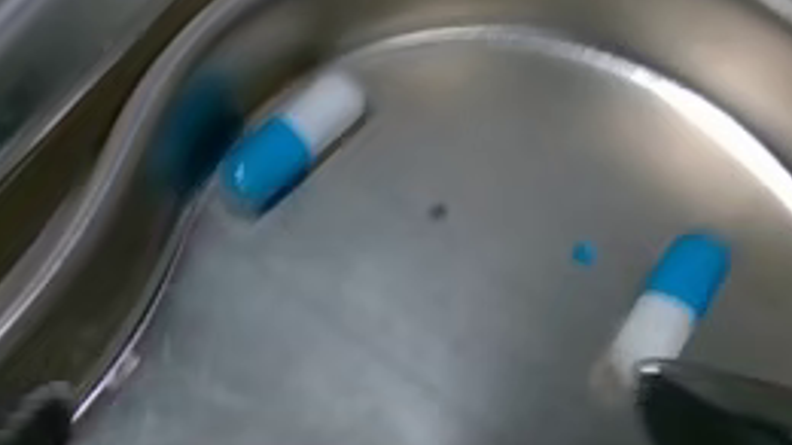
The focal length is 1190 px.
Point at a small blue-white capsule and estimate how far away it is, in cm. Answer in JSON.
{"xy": [275, 156], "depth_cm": 14.5}
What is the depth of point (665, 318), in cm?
13.9
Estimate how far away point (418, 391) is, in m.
0.142
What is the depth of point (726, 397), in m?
0.098
